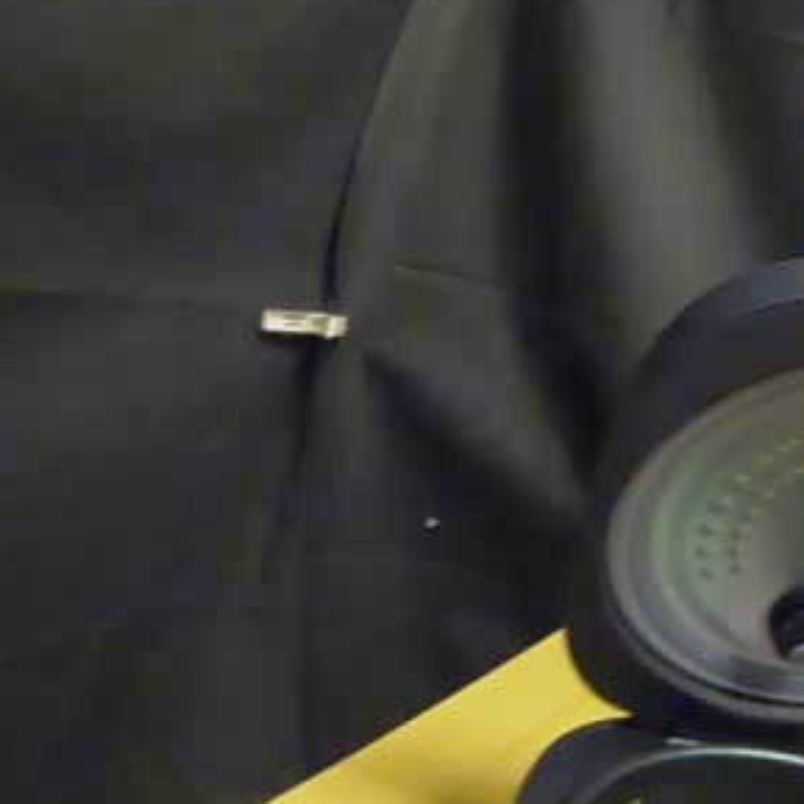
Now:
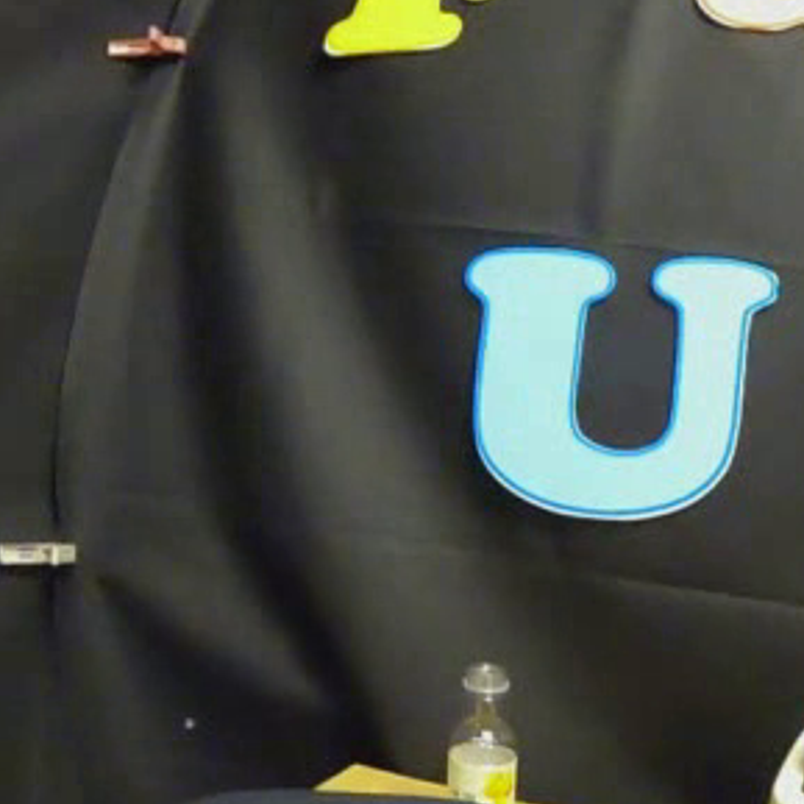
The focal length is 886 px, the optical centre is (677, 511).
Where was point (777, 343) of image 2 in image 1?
out of view
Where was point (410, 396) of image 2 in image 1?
[759, 218]
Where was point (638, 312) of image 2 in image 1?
out of view
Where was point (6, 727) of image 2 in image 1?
[226, 510]
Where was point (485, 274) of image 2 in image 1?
out of view
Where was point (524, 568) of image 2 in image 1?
out of view
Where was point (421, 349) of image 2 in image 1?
[781, 171]
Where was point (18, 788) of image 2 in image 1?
[224, 575]
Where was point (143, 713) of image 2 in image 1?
[384, 510]
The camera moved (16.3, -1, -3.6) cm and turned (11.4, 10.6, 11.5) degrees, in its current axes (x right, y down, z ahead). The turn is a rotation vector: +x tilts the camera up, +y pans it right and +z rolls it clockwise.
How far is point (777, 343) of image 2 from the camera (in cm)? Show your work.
Match in image 1: out of view, so can't triangulate
Depth by eye ≈ 84.1 cm
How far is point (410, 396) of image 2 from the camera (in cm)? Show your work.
Match in image 1: (759, 218)
Lens distortion: too large to triangulate
Depth by eye ≈ 89.9 cm
